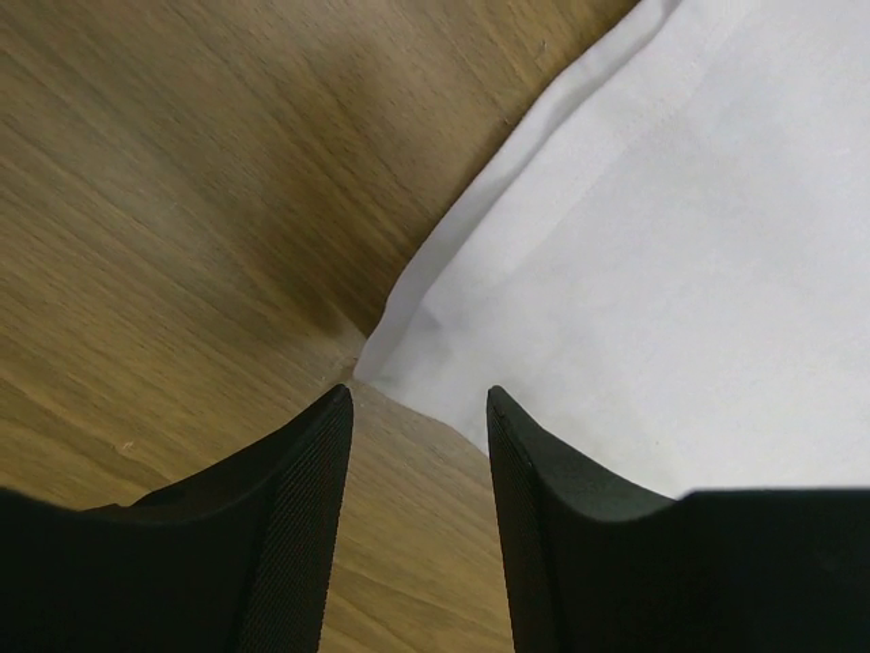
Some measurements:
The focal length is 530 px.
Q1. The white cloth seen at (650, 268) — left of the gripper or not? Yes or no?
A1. No.

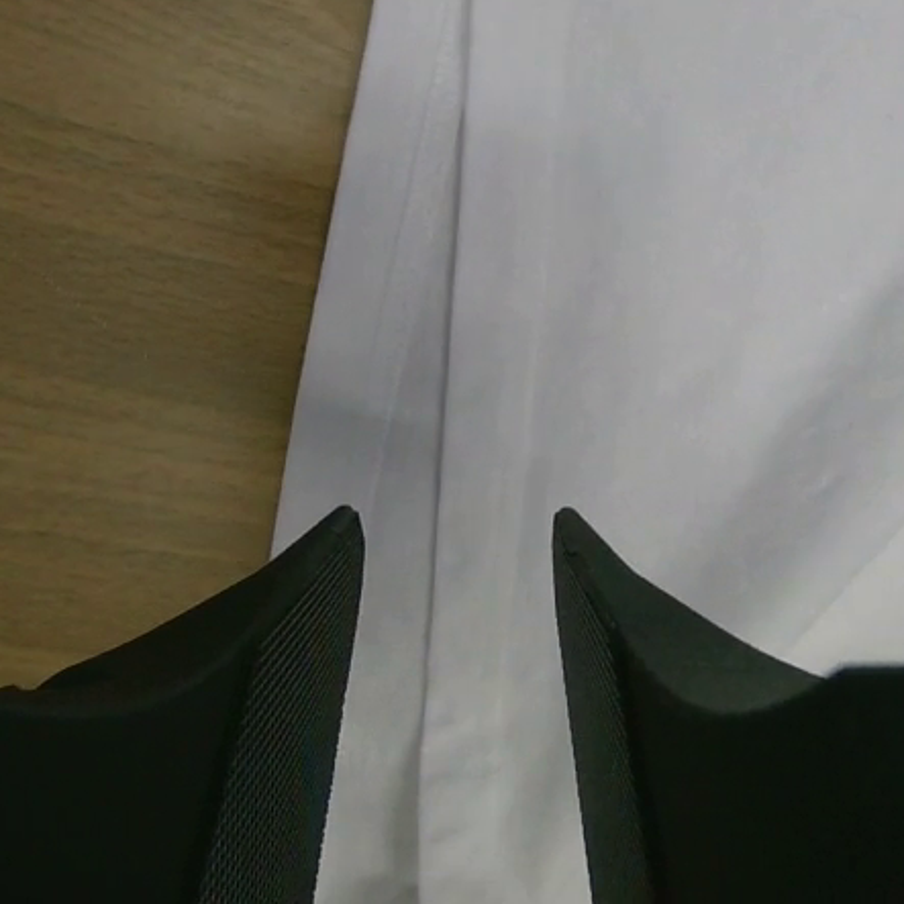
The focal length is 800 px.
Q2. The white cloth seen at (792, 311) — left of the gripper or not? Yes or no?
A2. No.

